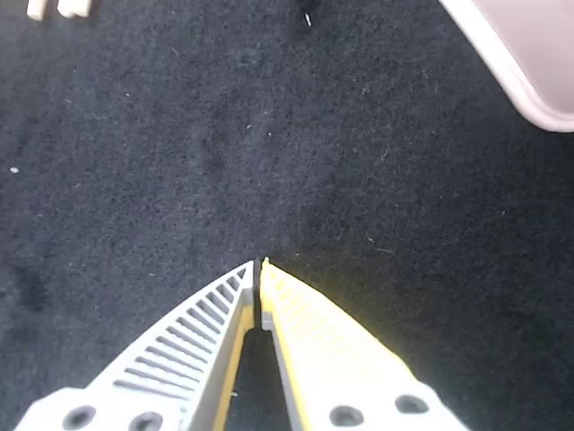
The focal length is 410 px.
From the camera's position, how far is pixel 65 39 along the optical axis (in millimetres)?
143

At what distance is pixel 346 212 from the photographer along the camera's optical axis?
0.139m

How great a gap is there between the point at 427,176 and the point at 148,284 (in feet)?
0.332

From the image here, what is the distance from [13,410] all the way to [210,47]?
13.9 cm

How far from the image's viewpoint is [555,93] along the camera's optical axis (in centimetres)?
13.9

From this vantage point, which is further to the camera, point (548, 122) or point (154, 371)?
point (548, 122)

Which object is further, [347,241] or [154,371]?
[347,241]

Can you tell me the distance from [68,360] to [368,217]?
0.362 ft

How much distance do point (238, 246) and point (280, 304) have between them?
38mm

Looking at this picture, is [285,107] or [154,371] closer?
[154,371]

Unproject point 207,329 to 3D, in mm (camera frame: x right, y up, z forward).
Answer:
(-16, -28, 96)

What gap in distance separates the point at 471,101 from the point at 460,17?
1.17 inches

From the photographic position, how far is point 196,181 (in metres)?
0.140

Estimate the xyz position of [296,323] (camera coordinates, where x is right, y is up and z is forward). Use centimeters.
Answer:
(0.5, -2.7, 9.7)

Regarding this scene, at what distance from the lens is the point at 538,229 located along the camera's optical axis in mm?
139

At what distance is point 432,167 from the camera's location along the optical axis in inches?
5.51

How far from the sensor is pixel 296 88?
0.466ft

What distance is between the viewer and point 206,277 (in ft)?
0.450

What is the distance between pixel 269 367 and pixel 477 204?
3.49 inches

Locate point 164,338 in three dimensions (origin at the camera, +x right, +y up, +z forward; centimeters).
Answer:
(-2.5, -2.9, 9.2)

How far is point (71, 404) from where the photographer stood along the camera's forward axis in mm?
71
